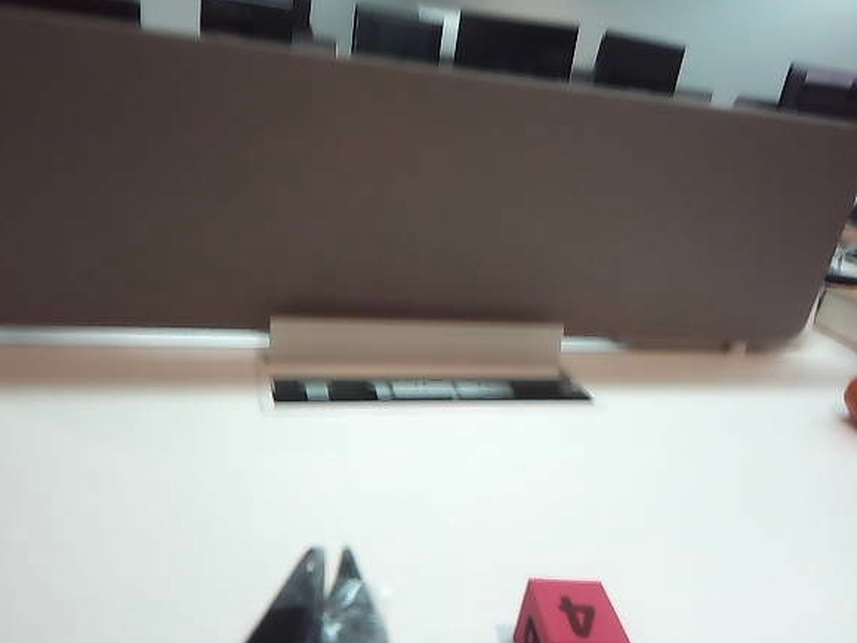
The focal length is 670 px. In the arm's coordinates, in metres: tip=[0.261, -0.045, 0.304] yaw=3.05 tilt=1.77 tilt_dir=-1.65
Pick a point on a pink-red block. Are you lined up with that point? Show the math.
Pink-red block: pixel (569, 621)
Spot straight below the gripper: below the picture
Error right in the picture ≈ 0.136 m
Error up in the picture ≈ 0.250 m
Picture right, in the arm's axes = (cos(yaw), sin(yaw)) = (cos(3.05), sin(3.05)) = (-0.996, 0.091)
Picture up, in the arm's axes = (-sin(yaw), cos(yaw)) = (-0.091, -0.996)
Move = error right × picture right + error up × picture up = 0.136 × (-0.996, 0.091) + 0.250 × (-0.091, -0.996) = (-0.158, -0.237) m
Goal = tip + move = (0.261, -0.045) + (-0.158, -0.237) = (0.103, -0.282) m
Length of the move = √((-0.158)² + (-0.237)²) = 0.285 m
Lined up (within 0.02 m)? 0.285 ≥ 0.02, so no
